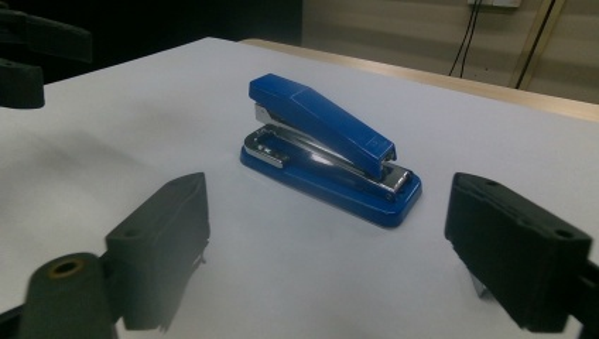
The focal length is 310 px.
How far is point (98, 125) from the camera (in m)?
0.30
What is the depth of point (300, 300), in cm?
15.0
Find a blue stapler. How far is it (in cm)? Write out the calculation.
Pixel: (315, 149)
Endpoints: (256, 117), (420, 192)
Size in pixels = sqrt((420 - 256)**2 + (192 - 117)**2) = 180 px
Real size ~ 13.0 cm
Distance = focal length * real size / size in pixels = 310 * 13.0 / 180 = 22.4 cm
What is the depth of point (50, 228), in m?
0.20
